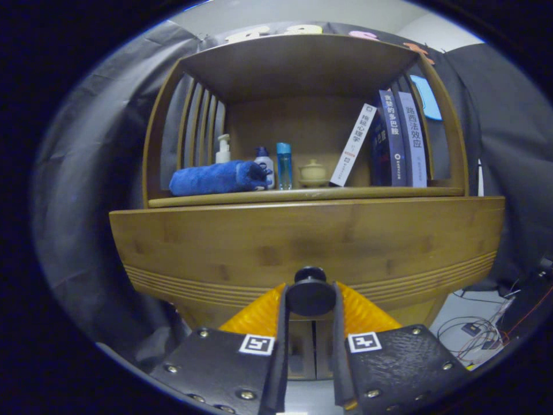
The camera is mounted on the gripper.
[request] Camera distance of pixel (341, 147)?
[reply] Estimated at 55.1 centimetres.
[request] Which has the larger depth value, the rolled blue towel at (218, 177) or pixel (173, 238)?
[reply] I'd go with the rolled blue towel at (218, 177).
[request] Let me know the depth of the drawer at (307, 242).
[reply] I'd estimate 18.9 centimetres.
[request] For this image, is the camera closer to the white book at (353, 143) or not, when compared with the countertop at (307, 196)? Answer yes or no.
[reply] no
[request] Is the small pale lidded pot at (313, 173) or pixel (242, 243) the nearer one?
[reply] Should be pixel (242, 243).
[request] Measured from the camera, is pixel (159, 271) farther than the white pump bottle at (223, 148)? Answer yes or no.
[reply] no
